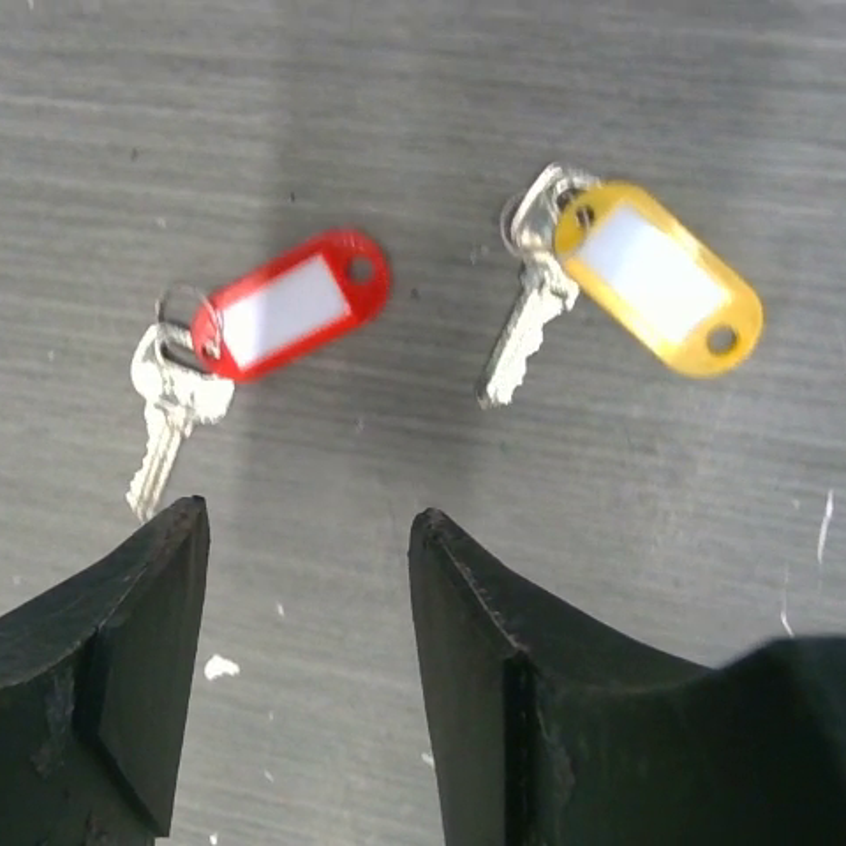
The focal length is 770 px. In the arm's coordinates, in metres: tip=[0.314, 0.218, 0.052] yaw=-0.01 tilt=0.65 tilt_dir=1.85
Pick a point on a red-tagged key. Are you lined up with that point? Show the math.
Red-tagged key: at (316, 291)
Going straight down, the gripper lands at: (340, 466)
Error right in the image ≈ -0.005 m
Error up in the image ≈ 0.043 m
Image right, in the arm's axes = (cos(yaw), sin(yaw)) = (cos(-0.01), sin(-0.01)) = (1.000, -0.010)
Image up, in the arm's axes = (-sin(yaw), cos(yaw)) = (0.010, 1.000)
Move = error right × image right + error up × image up = -0.005 × (1.000, -0.010) + 0.043 × (0.010, 1.000) = (-0.005, 0.043) m
Target = tip + move = (0.314, 0.218) + (-0.005, 0.043) = (0.309, 0.261) m
Distance to move = √((-0.005)² + 0.043²) = 0.043 m
Lined up (within 0.02 m)? 0.043 ≥ 0.02, so no
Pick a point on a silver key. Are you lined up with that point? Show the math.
Silver key: at (529, 215)
Going straight down, the gripper lands at: (340, 466)
Error right in the image ≈ 0.040 m
Error up in the image ≈ 0.059 m
Image right, in the arm's axes = (cos(yaw), sin(yaw)) = (cos(-0.01), sin(-0.01)) = (1.000, -0.010)
Image up, in the arm's axes = (-sin(yaw), cos(yaw)) = (0.010, 1.000)
Move = error right × image right + error up × image up = 0.040 × (1.000, -0.010) + 0.059 × (0.010, 1.000) = (0.041, 0.059) m
Target = tip + move = (0.314, 0.218) + (0.041, 0.059) = (0.355, 0.277) m
Distance to move = √(0.041² + 0.059²) = 0.072 m
Lined up (within 0.02 m)? 0.072 ≥ 0.02, so no
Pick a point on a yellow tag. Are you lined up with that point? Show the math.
Yellow tag: at (638, 263)
Going straight down, the gripper lands at: (340, 466)
Error right in the image ≈ 0.063 m
Error up in the image ≈ 0.050 m
Image right, in the arm's axes = (cos(yaw), sin(yaw)) = (cos(-0.01), sin(-0.01)) = (1.000, -0.010)
Image up, in the arm's axes = (-sin(yaw), cos(yaw)) = (0.010, 1.000)
Move = error right × image right + error up × image up = 0.063 × (1.000, -0.010) + 0.050 × (0.010, 1.000) = (0.064, 0.049) m
Target = tip + move = (0.314, 0.218) + (0.064, 0.049) = (0.378, 0.267) m
Distance to move = √(0.064² + 0.049²) = 0.081 m
Lined up (within 0.02 m)? 0.081 ≥ 0.02, so no
